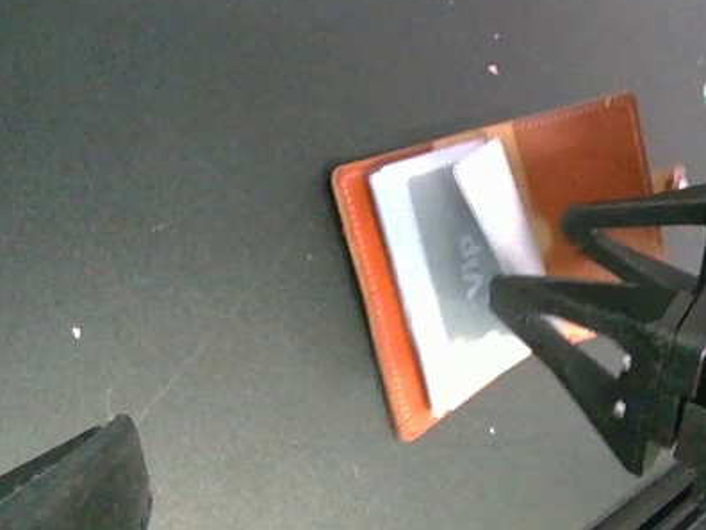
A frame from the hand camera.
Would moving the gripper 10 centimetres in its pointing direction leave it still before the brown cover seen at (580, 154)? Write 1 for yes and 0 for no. 1
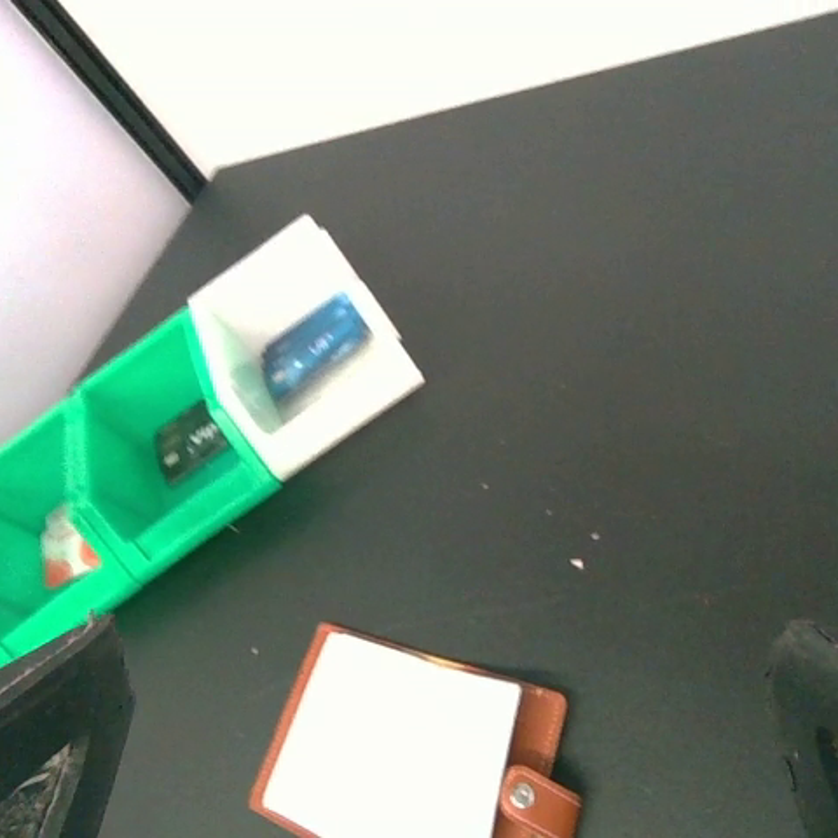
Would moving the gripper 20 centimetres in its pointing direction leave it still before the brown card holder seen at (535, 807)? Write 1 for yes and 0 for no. 0
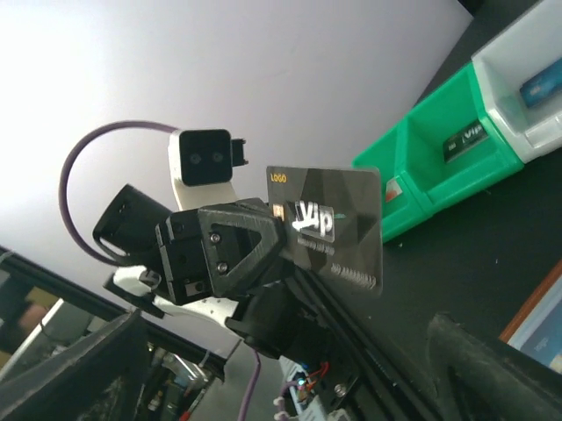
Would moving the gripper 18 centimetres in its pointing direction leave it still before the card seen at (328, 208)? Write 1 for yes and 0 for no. 0
